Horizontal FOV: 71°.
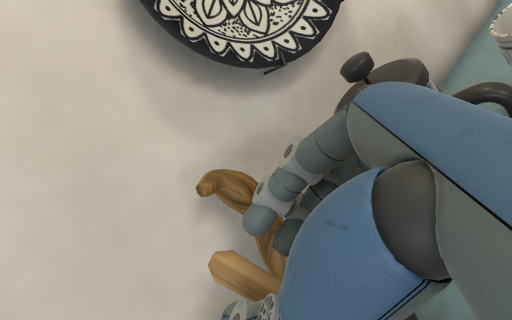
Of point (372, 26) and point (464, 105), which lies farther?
point (372, 26)

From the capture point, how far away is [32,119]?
331 mm

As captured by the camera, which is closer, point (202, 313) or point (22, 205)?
point (22, 205)

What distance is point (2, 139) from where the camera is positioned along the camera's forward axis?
0.321 m

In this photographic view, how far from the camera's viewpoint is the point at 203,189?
34.1cm

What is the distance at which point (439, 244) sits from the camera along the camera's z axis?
0.098 metres

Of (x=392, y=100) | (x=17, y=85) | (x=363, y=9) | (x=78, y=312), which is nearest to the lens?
(x=392, y=100)

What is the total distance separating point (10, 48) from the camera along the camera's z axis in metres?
0.323

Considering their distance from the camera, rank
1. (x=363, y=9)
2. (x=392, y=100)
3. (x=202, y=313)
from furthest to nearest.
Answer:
(x=363, y=9), (x=202, y=313), (x=392, y=100)

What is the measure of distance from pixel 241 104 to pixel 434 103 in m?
0.309

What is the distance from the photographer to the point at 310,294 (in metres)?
0.128

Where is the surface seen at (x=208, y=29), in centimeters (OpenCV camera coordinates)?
(-5.1, -13.9, 38.3)

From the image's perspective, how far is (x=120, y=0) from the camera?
0.363 m

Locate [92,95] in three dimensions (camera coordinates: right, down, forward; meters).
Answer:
(-0.161, -0.063, 0.353)

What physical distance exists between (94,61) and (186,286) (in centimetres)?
25.4

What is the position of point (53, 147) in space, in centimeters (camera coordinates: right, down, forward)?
(-19.1, -1.2, 33.9)

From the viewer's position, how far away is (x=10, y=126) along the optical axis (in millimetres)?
324

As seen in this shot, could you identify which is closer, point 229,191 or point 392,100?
point 392,100

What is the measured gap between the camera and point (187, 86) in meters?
0.395

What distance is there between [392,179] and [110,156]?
12.28 inches

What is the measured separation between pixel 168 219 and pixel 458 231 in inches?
13.18

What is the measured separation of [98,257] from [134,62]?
7.89 inches

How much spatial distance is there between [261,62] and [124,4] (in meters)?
0.151
